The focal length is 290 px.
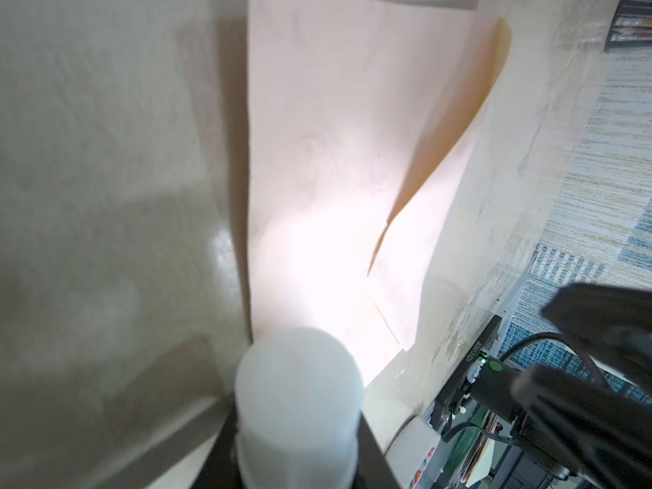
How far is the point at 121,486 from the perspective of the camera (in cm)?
7.0

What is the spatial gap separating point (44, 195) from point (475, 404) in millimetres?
516

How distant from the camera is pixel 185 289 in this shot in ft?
0.21

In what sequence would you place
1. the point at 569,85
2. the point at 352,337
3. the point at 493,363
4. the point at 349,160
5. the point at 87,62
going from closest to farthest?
the point at 87,62, the point at 349,160, the point at 352,337, the point at 569,85, the point at 493,363

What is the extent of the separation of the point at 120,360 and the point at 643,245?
720mm

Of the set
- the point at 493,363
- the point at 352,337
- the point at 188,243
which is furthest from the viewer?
the point at 493,363

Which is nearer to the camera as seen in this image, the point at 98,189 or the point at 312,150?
the point at 98,189

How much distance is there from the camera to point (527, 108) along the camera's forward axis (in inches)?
8.05

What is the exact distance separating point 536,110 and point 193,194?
0.850 ft

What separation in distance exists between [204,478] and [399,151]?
95 mm

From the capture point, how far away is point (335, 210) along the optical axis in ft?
0.28

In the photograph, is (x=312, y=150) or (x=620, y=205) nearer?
(x=312, y=150)

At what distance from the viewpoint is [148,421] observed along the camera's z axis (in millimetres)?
70

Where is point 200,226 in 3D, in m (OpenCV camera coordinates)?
(-0.027, -0.004, 0.060)

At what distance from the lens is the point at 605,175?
52.4 cm

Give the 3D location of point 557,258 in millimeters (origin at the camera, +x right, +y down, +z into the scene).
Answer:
(440, 23, 613)

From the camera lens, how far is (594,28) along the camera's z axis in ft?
0.89

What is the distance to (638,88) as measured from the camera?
46.9 cm

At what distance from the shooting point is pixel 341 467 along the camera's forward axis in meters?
0.06

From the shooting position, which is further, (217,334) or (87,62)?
(217,334)

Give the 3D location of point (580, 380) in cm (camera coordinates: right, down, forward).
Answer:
(5.3, 2.7, 6.9)

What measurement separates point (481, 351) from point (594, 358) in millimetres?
396

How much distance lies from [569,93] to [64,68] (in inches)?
15.07
